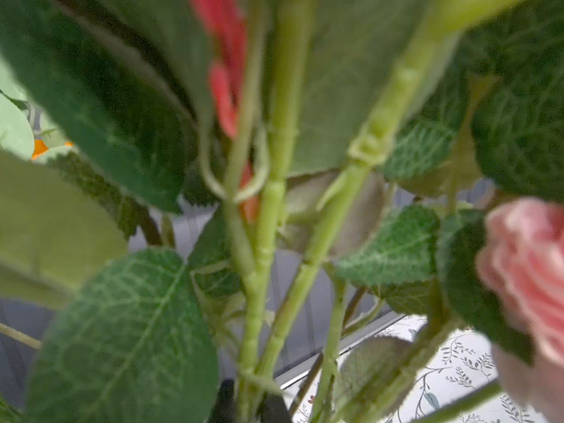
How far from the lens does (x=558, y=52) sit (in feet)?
0.21

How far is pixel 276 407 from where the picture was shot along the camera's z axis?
80mm

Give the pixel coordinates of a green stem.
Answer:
[257,275]

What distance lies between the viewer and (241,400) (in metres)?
0.08

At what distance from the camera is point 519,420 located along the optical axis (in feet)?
1.37
